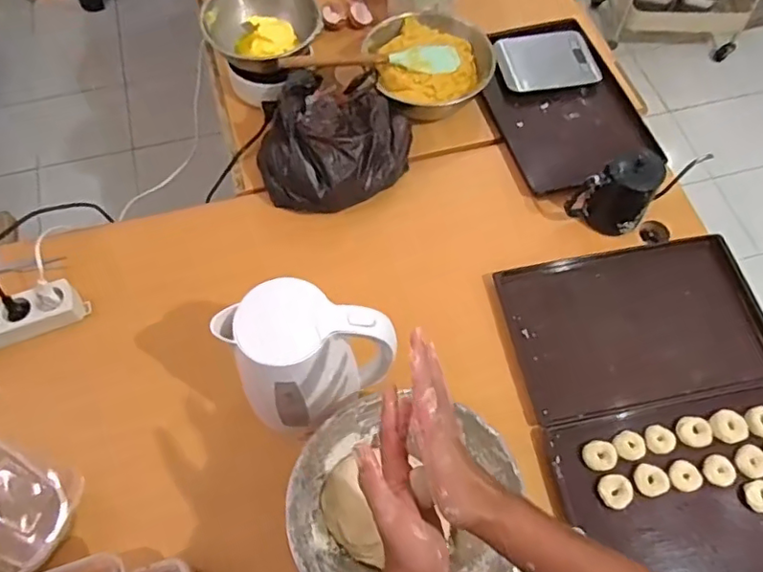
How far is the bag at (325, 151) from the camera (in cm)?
90.9
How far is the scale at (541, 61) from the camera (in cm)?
105.6
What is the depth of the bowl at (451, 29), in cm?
100.1
